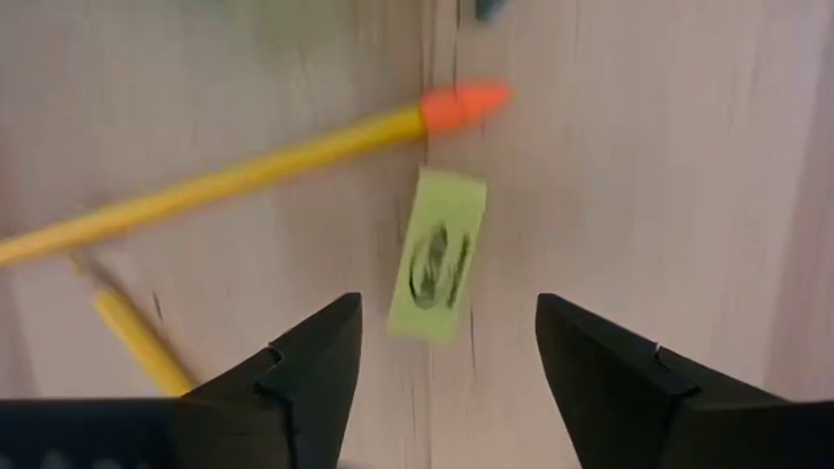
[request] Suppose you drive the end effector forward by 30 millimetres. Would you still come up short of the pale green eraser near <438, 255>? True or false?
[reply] False
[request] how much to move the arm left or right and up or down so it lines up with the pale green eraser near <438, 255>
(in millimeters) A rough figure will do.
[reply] 3 millimetres to the left / 7 millimetres up
